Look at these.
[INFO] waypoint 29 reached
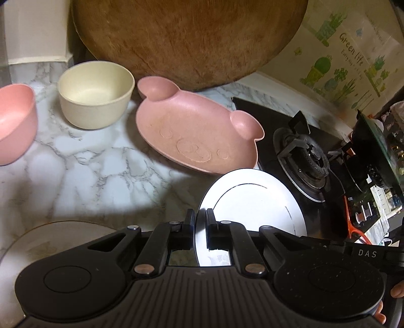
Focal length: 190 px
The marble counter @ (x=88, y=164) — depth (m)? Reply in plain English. Looks like 0.209 metres.
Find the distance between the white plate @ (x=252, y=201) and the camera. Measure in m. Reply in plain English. The depth is 0.198 metres.
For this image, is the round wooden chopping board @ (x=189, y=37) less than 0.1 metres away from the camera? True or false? False.
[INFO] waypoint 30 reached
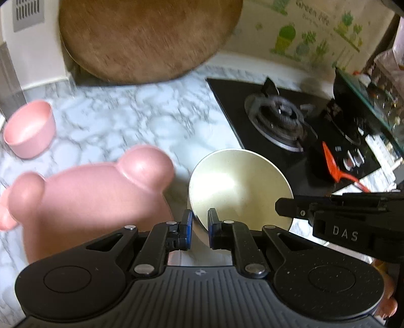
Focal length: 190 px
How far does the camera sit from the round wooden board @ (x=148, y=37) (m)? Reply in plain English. Around 0.316 metres.
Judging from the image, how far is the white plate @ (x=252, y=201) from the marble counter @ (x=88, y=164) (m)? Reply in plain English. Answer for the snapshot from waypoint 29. About 0.202 metres, straight-line.
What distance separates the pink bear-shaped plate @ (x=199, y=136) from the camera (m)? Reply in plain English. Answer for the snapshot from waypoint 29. It's 0.310 metres away.
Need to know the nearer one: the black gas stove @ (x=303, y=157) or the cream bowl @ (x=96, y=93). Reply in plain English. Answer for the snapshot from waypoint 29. The cream bowl is in front.
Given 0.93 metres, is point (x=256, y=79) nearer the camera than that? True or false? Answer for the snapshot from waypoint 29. True.
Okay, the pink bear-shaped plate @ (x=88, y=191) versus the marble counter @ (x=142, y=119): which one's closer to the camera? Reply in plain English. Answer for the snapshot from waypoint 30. The pink bear-shaped plate.
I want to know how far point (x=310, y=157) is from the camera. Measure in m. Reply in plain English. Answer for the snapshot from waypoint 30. It's about 0.416 metres away.
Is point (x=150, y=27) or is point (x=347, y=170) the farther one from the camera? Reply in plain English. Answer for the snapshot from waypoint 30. That would be point (x=347, y=170).
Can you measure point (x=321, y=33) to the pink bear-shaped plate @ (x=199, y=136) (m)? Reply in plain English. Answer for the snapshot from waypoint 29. About 0.495 metres, straight-line.
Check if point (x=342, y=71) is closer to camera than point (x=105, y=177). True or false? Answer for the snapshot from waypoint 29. False.
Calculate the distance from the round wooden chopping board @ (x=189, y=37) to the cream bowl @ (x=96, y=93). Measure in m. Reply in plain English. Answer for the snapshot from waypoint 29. Straight line: 0.179 metres.
